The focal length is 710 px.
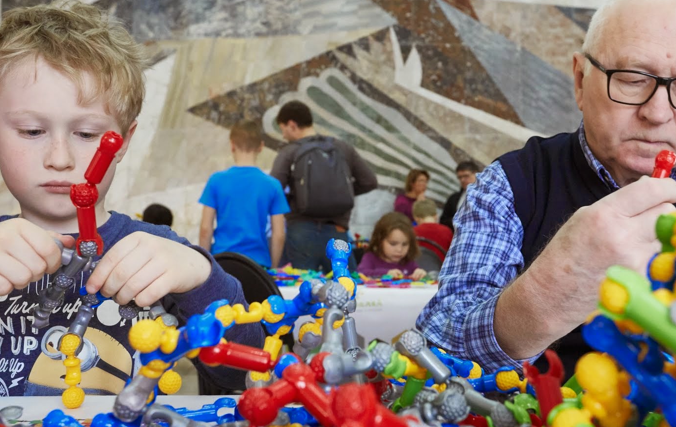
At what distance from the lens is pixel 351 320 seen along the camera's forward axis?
743 millimetres

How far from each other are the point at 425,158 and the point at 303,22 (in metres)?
1.80

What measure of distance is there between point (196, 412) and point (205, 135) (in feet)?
21.0

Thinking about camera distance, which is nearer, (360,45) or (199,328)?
(199,328)

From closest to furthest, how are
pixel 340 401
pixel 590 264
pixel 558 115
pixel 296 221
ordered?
pixel 340 401, pixel 590 264, pixel 296 221, pixel 558 115

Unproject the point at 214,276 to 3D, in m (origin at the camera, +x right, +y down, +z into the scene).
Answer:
(-0.19, 0.10, 1.12)

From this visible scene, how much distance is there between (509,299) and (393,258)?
3.07m

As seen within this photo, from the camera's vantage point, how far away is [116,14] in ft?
22.9

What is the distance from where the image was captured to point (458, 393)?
597mm

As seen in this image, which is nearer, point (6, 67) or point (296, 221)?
point (6, 67)

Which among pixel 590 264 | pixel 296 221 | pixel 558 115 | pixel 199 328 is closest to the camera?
pixel 199 328

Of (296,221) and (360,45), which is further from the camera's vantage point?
(360,45)

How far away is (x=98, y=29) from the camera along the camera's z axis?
4.24ft

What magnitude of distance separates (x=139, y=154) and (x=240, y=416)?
655 centimetres

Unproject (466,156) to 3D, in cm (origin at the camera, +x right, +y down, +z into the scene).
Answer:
(127, -57, 695)

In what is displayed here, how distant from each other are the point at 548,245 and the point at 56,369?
0.81 m

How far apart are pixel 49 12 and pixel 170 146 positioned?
5812 millimetres

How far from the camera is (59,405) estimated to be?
0.91 meters

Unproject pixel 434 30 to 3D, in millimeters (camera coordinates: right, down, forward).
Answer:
(954, -1810, 7029)

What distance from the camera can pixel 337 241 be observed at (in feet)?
2.59

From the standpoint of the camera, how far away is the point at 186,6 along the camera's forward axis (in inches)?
280

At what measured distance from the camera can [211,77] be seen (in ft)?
23.2

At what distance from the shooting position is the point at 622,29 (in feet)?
4.09
